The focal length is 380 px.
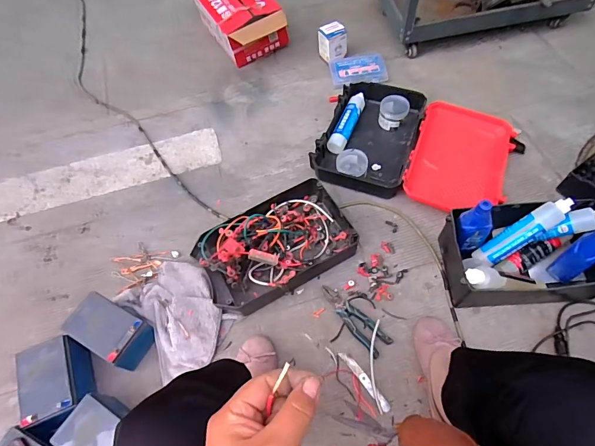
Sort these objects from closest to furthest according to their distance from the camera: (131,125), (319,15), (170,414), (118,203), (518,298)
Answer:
(170,414)
(518,298)
(118,203)
(131,125)
(319,15)

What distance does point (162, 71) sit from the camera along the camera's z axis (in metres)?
1.35

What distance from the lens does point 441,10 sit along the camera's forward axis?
1.29 metres

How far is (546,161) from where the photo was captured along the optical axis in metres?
1.04

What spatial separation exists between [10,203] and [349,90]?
1.02 meters

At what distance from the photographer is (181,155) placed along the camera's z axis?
114.5cm

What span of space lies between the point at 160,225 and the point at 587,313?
102.5cm

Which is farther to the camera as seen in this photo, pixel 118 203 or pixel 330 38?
pixel 330 38

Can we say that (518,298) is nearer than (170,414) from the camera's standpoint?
No

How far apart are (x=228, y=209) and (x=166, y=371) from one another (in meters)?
0.42

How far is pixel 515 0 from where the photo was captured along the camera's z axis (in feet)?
4.11

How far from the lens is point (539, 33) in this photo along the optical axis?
1.29 meters

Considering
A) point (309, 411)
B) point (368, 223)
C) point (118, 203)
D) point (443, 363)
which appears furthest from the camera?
point (118, 203)

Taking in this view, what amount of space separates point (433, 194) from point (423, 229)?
0.310 feet

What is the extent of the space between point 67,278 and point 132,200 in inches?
10.03

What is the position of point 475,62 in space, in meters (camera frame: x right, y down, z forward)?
(0.583, -0.525, 1.236)

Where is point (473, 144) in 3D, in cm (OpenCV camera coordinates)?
(49.2, -22.0, 105.0)

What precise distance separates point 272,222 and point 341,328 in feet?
0.97

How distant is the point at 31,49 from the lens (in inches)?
56.82

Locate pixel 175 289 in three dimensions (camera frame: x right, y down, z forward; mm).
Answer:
(-289, 159, 917)

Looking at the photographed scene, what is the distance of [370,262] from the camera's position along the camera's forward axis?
3.002ft

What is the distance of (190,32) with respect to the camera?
4.687 ft

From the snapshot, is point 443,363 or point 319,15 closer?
point 443,363
